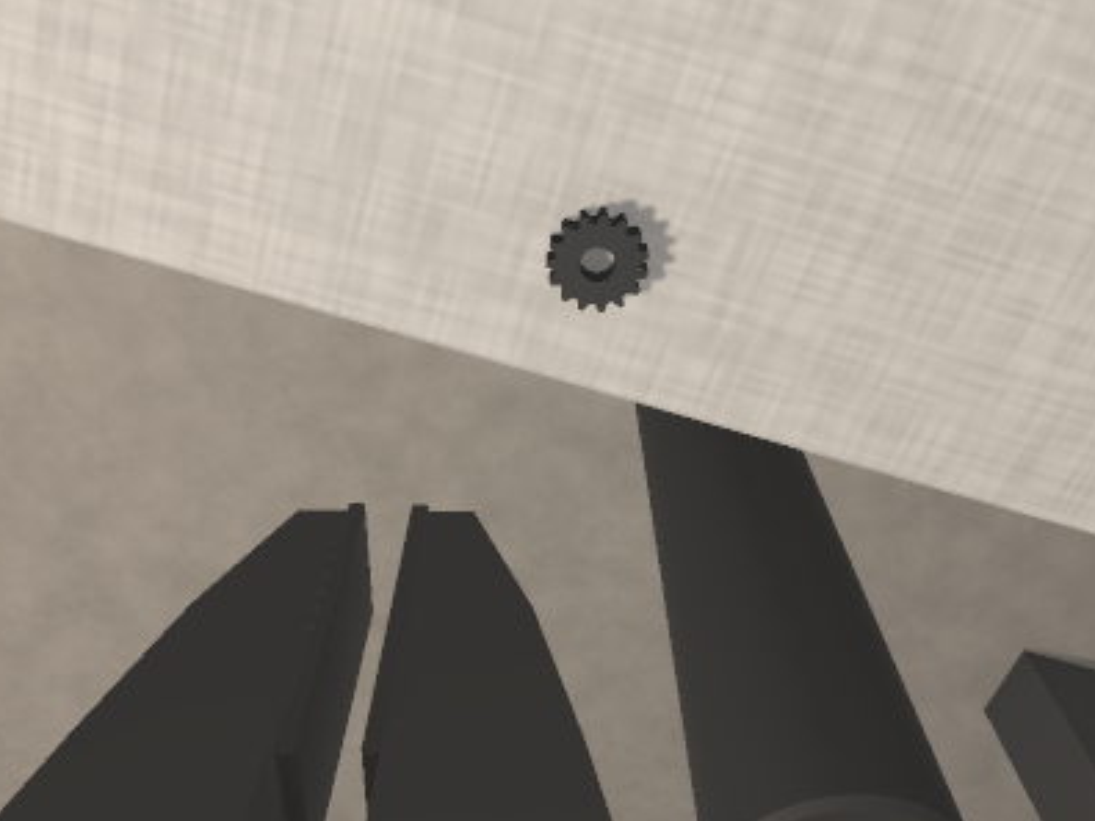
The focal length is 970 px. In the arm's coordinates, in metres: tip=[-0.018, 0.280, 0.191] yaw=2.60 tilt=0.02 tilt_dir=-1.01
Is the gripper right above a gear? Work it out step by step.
Gear: at (606, 280)
Where the gripper would land: (489, 166)
Offset right in the image ≈ 0.030 m
Offset up in the image ≈ -0.028 m
Image right, in the arm's axes = (cos(yaw), sin(yaw)) = (cos(2.60), sin(2.60)) = (-0.857, 0.516)
Image up, in the arm's axes = (-sin(yaw), cos(yaw)) = (-0.516, -0.857)
Move = offset right * image right + offset up * image up = 0.030 * (-0.857, 0.516) + (-0.028) * (-0.516, -0.857) = (-0.011, 0.039) m
New position = tip + move = (-0.018, 0.280) + (-0.011, 0.039) = (-0.029, 0.319) m
Length of the move = sqrt((-0.011)^2 + 0.039^2) = 0.041 m
Lined up (within 0.02 m)? 0.041 >= 0.02, so no
